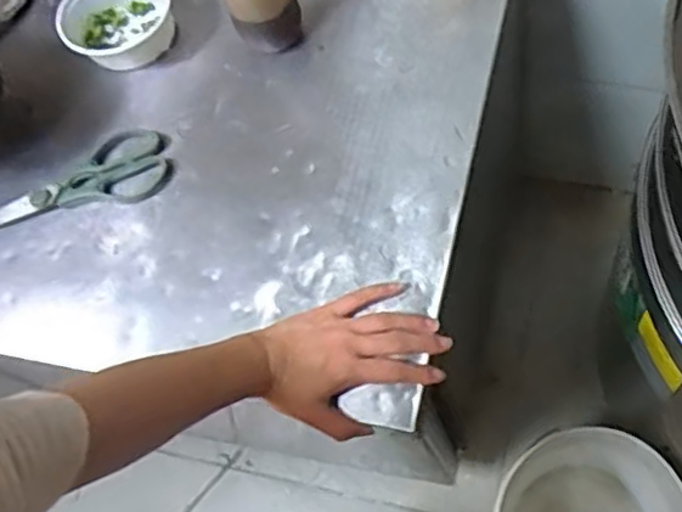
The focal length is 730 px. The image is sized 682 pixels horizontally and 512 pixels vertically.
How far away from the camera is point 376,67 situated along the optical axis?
777 millimetres

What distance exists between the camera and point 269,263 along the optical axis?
70.7cm

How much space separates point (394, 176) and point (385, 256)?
0.281 ft

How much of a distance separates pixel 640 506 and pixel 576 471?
0.417 feet

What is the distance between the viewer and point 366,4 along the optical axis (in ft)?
2.715

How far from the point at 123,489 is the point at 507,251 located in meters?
0.872

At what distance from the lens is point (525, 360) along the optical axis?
1.363m

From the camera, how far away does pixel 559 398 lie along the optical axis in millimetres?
1304

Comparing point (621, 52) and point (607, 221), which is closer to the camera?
point (621, 52)

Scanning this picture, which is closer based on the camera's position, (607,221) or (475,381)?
(475,381)

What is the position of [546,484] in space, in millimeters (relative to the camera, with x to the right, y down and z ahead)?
(373, 411, 1310)

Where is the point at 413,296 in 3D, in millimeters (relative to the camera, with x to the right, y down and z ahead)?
(68, 35, 659)

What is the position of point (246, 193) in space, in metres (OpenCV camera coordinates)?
(-0.089, -0.062, 0.741)

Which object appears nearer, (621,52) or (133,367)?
(133,367)

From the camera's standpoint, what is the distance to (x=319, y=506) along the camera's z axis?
1413 millimetres

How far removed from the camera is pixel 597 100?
4.396 ft

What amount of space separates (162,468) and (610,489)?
80.6 cm

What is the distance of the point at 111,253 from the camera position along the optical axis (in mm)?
750

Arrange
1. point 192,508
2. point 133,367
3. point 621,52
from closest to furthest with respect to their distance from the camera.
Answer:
point 133,367, point 621,52, point 192,508

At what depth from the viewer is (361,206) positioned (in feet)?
2.312

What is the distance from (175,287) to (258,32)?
284mm

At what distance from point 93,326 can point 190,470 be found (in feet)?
2.635

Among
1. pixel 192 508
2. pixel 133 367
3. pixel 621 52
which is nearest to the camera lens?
pixel 133 367
